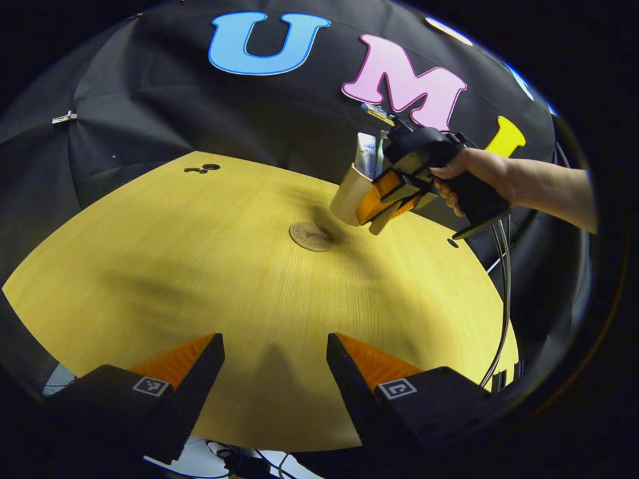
Q1. Let me know the depth of the coaster at (311, 236).
A: 282 mm
B: 406 mm
A1. B

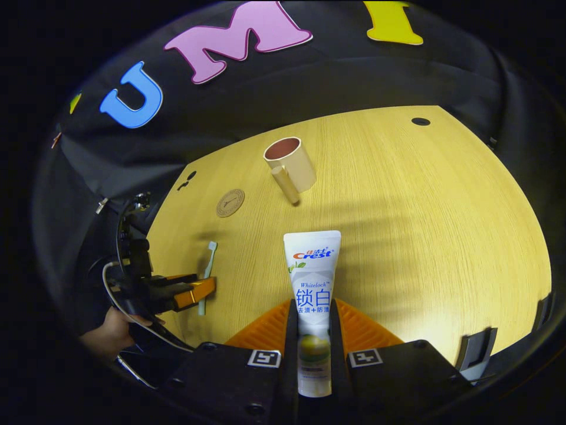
Q2. Let me know the depth of the spot at pixel (424, 148).
A: 316 mm
B: 195 mm
C: 121 mm
D: 511 mm
A2. A

